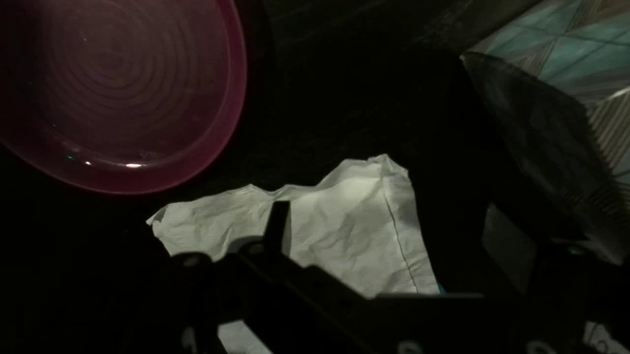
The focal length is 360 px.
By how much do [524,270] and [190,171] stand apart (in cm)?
20.2

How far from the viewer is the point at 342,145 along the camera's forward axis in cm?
25.4

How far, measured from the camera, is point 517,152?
0.749 ft

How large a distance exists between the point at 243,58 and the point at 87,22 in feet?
0.336

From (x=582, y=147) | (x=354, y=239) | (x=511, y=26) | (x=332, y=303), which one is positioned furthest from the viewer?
(x=354, y=239)

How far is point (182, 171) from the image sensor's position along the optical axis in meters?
0.250

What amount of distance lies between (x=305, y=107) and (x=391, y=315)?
0.184 meters

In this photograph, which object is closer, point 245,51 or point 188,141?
point 245,51

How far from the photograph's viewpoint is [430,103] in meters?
0.239

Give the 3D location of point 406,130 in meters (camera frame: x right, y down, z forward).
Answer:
(0.061, -0.033, 0.247)

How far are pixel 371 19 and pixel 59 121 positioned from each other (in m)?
0.221

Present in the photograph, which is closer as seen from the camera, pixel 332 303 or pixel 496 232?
pixel 332 303

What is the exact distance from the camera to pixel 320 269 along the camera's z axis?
3.89 inches

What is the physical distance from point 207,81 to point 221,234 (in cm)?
11.8

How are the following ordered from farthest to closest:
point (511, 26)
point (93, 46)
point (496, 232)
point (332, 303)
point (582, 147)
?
point (93, 46) → point (511, 26) → point (496, 232) → point (582, 147) → point (332, 303)

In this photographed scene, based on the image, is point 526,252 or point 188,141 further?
point 188,141

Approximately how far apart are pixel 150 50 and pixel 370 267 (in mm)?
221

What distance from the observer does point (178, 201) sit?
0.279 metres

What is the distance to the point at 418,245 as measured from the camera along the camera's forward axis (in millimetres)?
273

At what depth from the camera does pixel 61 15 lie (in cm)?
22.1

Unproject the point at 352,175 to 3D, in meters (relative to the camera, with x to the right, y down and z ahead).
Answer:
(0.025, -0.002, 0.253)

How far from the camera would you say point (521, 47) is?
171mm

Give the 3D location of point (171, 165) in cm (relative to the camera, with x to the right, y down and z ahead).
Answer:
(-10.4, -0.9, 25.7)
